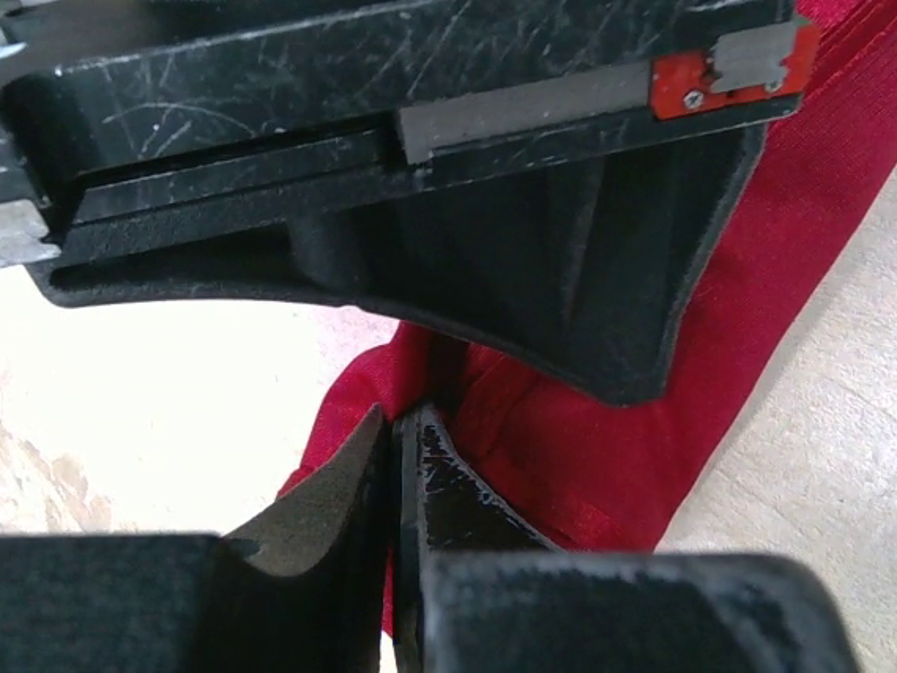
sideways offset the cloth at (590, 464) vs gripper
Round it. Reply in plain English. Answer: My estimate is 4 cm to the right.
